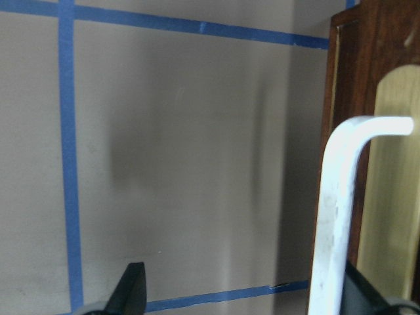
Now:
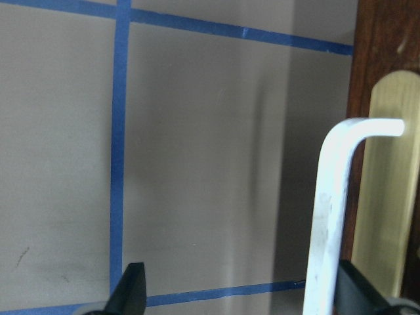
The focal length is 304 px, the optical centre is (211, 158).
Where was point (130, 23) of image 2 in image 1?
[75, 21]
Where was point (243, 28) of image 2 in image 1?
[201, 22]
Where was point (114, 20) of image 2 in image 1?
[56, 19]
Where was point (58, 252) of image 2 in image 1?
[12, 264]
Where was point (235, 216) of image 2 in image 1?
[202, 219]
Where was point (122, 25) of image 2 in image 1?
[65, 23]
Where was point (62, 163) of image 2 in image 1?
[10, 172]
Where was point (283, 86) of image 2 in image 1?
[246, 82]
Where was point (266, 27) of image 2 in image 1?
[225, 20]
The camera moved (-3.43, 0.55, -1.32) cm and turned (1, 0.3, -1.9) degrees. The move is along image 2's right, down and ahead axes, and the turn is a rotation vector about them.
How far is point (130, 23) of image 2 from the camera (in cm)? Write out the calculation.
Match in image 1: (75, 21)
Lens distortion: small
Without the rotation = (75, 21) rotated by (-1, -0.3, 1.9) degrees = (79, 23)
Shift in x = 79 − 130 = -51 px
Pixels from centre = 79 − 211 = -132 px
Depth = (focal length × move right − pixels from centre × move ahead) ÷ shift = (304 × (-3.43) − (-132) × (-1.32)) ÷ (-51) = (-1042.72 − 174.24) ÷ (-51) = -1216.96 ÷ (-51) = 23.9 cm
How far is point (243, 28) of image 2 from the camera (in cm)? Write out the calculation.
Match in image 1: (201, 22)
Lens distortion: small
Without the rotation = (201, 22) rotated by (-1, -0.3, 1.9) degrees = (204, 28)
Shift in x = 204 − 243 = -39 px
Pixels from centre = 204 − 211 = -7 px
Depth = (focal length × move right − pixels from centre × move ahead) ÷ shift = (304 × (-3.43) − (-7) × (-1.32)) ÷ (-39) = (-1042.72 − 9.24) ÷ (-39) = -1051.96 ÷ (-39) = 27.0 cm
